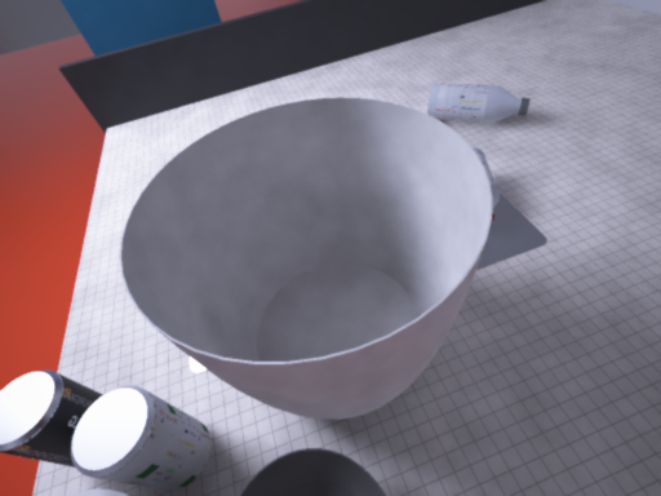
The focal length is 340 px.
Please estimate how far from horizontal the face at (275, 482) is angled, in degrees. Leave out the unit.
61

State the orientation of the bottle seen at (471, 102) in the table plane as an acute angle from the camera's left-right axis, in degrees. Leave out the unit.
22

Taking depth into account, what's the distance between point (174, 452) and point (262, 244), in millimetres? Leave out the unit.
228

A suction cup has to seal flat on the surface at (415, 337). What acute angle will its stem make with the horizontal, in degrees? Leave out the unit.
1

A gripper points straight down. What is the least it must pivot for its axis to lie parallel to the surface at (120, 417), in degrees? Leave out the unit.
90

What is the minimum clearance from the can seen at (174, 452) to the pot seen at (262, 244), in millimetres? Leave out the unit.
55

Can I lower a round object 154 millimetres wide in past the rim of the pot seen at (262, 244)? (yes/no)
yes

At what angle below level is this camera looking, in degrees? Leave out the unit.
50

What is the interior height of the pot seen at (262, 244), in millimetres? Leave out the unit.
225

